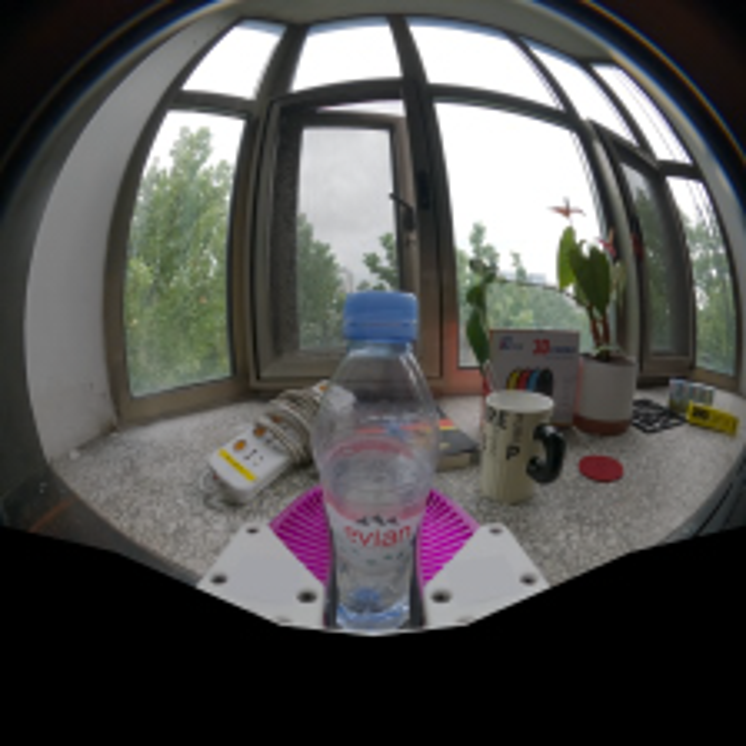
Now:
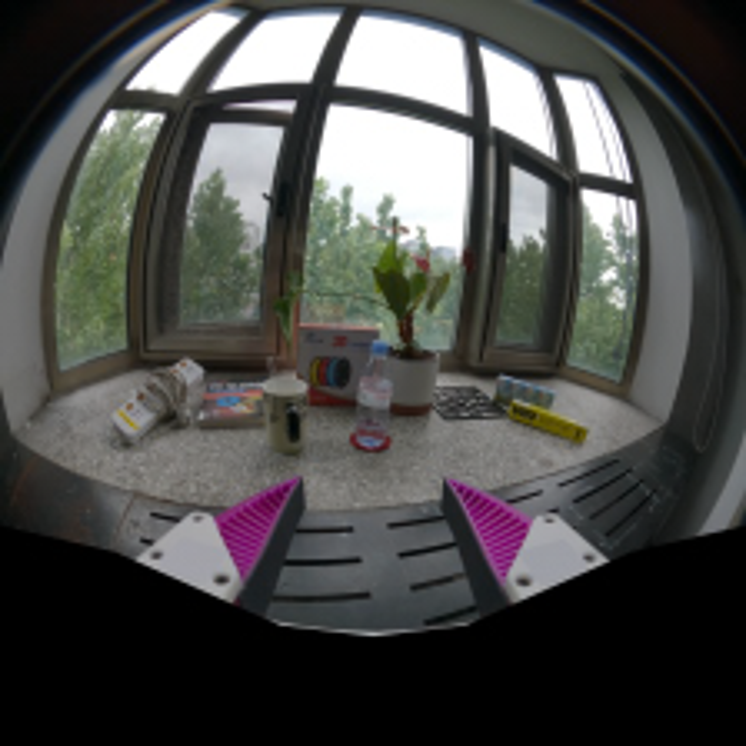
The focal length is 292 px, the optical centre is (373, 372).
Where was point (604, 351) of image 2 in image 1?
[725, 347]
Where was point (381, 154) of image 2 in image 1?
[504, 150]
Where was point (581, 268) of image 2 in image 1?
[690, 260]
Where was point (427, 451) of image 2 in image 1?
[656, 469]
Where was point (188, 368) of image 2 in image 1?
[332, 392]
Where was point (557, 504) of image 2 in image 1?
out of view
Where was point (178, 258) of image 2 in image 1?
[295, 267]
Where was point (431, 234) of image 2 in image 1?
hidden
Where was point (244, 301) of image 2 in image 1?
hidden
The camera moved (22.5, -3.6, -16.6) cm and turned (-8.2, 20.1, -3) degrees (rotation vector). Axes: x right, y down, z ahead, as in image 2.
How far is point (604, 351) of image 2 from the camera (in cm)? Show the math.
Match in image 1: (725, 347)
Lens distortion: too large to triangulate
Depth ≈ 116.2 cm
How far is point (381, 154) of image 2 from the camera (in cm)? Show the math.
Match in image 1: (504, 150)
Lens distortion: too large to triangulate
Depth ≈ 89.6 cm
